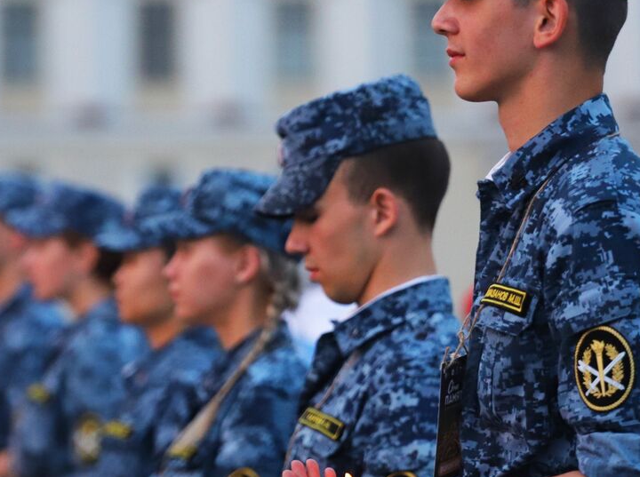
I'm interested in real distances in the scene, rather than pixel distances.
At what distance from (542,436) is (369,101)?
244 cm

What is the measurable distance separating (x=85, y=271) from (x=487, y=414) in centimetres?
878

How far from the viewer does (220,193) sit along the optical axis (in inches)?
400

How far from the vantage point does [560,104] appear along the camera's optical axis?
596cm

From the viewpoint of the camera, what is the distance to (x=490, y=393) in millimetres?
5750

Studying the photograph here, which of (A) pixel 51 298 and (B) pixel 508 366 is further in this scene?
(A) pixel 51 298

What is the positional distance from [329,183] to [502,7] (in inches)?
81.1

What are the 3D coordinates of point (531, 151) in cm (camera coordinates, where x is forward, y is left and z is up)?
(592, -32, 13)

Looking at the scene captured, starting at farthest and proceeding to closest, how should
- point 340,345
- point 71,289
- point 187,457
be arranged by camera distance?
1. point 71,289
2. point 187,457
3. point 340,345

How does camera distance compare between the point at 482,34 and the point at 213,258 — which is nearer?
the point at 482,34

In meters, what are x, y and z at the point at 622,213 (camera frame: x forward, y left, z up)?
(5.54, -0.43, 0.04)

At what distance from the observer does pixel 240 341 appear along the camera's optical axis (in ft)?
32.7

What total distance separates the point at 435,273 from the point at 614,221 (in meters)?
2.50

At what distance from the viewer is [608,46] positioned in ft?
19.9

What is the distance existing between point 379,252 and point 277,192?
0.26m

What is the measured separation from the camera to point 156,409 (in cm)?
1117

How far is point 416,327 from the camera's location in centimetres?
773

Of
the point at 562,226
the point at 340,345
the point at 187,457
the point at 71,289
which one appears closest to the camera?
the point at 562,226

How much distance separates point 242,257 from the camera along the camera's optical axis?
399 inches

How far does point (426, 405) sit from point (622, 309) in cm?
206

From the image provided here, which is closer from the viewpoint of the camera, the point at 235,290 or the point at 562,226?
the point at 562,226

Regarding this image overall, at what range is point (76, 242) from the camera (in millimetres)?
14567

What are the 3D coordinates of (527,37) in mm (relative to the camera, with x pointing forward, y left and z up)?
(5933, -317, 307)
